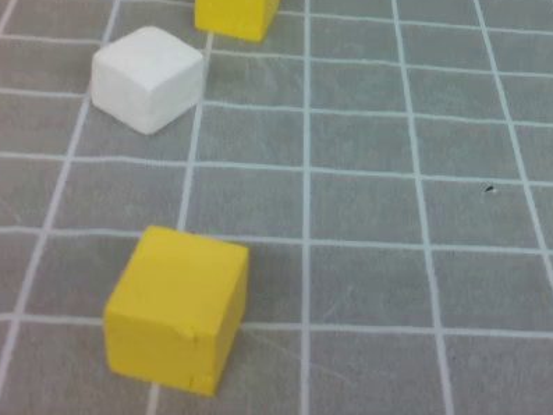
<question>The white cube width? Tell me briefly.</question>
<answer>Somewhere near 1.8 inches.</answer>
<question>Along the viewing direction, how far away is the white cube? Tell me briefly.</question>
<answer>Around 13.9 inches.</answer>
